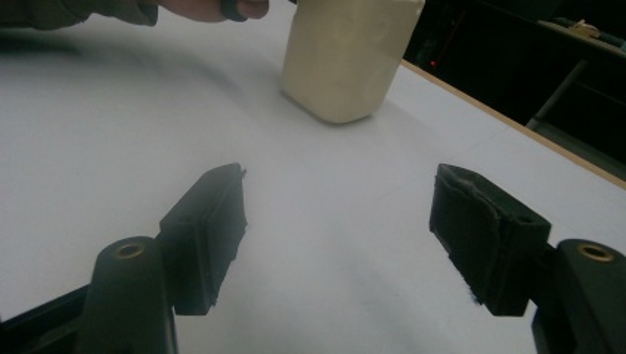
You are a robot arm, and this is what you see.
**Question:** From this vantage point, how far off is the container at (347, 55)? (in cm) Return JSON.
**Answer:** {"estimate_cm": 23.6}

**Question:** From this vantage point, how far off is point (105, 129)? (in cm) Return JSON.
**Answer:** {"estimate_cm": 20.3}

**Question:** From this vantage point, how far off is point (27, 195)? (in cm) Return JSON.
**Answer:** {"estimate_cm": 15.3}

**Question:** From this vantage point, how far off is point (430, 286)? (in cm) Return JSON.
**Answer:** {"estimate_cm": 17.3}

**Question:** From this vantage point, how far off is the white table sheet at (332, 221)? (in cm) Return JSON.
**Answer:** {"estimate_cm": 19.1}

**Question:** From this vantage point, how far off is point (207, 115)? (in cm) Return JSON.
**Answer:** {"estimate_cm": 24.4}

